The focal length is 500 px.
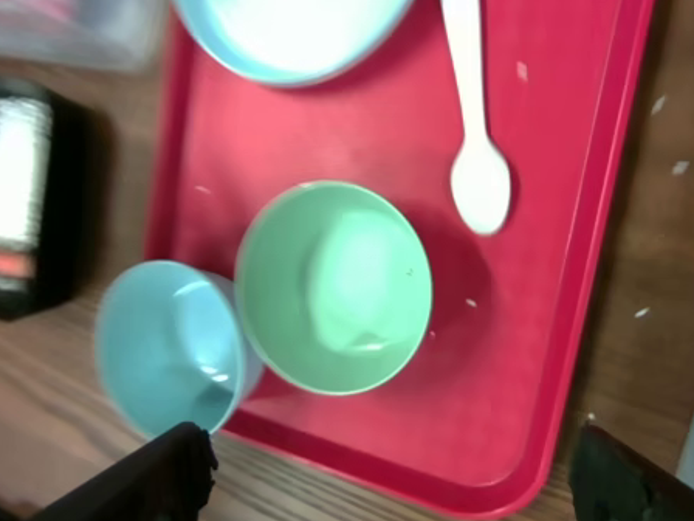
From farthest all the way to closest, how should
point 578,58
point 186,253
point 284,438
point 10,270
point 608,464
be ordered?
point 10,270 > point 186,253 > point 284,438 > point 578,58 > point 608,464

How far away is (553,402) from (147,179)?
32.4 centimetres

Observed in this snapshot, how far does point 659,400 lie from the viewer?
0.846ft

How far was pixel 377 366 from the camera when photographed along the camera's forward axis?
0.988ft

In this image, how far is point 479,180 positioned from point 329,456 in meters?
0.202

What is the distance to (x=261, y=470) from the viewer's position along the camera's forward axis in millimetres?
364

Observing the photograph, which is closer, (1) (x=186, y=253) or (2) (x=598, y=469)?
(2) (x=598, y=469)

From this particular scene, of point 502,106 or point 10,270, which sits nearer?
point 502,106

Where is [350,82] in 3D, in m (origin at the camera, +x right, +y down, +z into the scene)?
(0.003, -0.113, 0.321)

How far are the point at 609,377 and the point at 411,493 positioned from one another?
0.451 ft

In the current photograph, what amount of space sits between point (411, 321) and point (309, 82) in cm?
16.5

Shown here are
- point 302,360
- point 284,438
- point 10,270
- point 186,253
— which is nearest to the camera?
point 302,360

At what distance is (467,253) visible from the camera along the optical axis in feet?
0.969

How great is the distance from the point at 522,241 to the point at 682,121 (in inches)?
4.02

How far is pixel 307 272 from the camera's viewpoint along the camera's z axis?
12.97 inches

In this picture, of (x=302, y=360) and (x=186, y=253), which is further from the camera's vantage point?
(x=186, y=253)

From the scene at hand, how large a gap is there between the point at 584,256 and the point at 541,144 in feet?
0.221

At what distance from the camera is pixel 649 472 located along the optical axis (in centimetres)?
6.9

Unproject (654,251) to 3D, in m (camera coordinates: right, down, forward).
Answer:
(0.165, -0.005, 0.256)

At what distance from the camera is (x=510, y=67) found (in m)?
0.281

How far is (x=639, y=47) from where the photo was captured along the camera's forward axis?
24.3 centimetres

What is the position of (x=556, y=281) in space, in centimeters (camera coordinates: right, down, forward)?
(11.9, 1.2, 27.5)

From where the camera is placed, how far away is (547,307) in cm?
27.8
